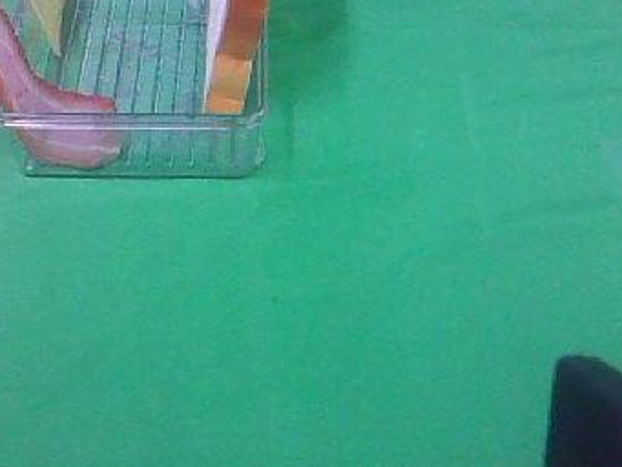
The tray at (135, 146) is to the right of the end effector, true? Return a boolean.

False

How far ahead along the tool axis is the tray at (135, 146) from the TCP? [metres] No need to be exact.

0.33 m ahead.

